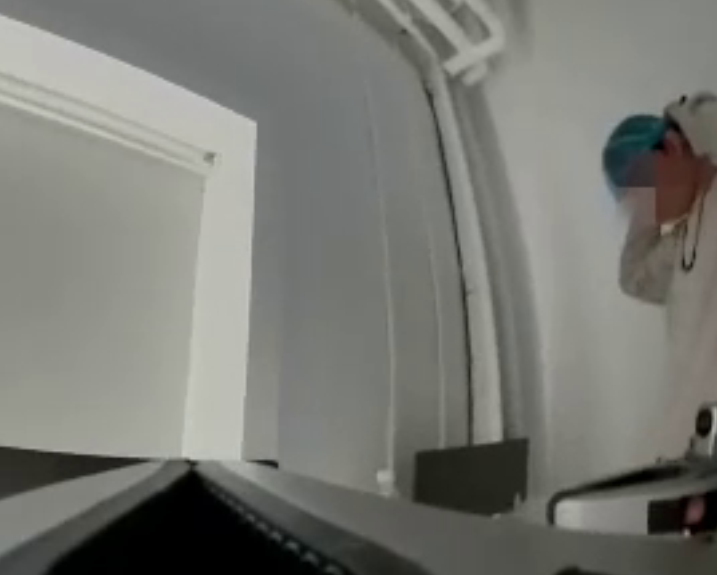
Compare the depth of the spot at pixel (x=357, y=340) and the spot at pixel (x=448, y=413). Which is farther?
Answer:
the spot at pixel (x=448, y=413)
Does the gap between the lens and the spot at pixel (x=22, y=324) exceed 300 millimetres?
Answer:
yes
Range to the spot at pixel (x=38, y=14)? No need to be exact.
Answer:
around 530 millimetres
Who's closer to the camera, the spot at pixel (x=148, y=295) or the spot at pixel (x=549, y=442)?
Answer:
the spot at pixel (x=148, y=295)
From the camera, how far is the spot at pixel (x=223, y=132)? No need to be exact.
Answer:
around 961 millimetres
